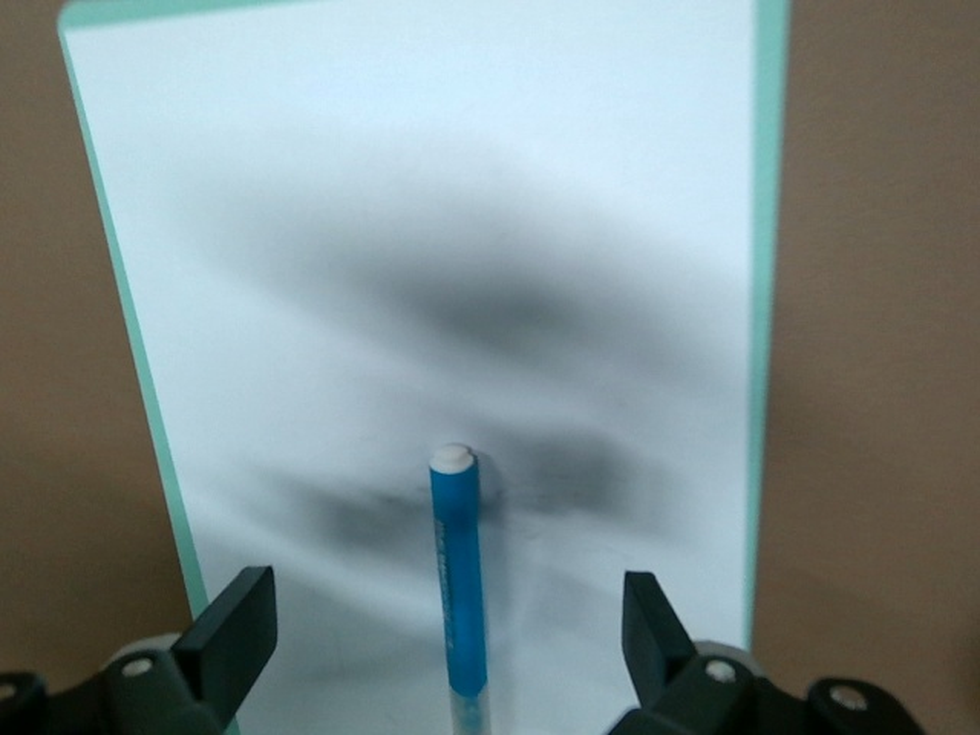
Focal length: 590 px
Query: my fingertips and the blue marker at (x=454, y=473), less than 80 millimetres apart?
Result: Yes.
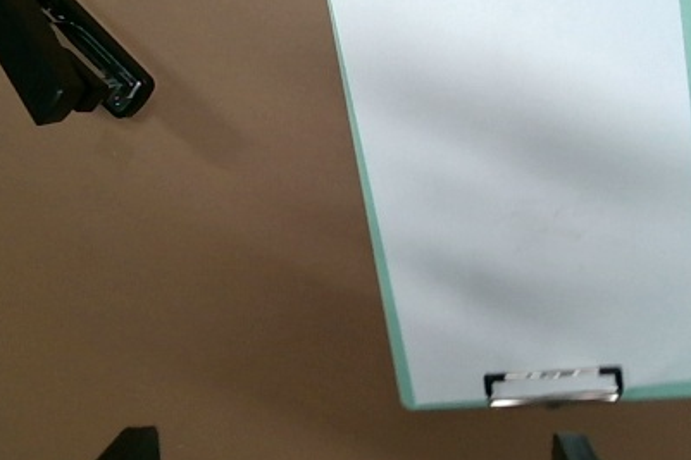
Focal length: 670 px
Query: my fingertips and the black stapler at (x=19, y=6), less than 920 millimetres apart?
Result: Yes.
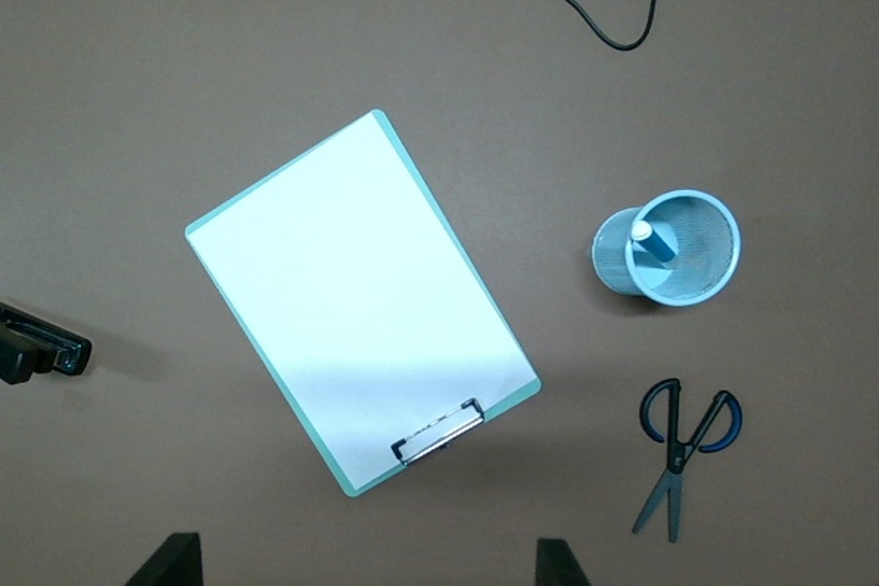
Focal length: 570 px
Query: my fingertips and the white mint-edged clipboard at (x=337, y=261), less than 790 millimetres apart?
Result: Yes.
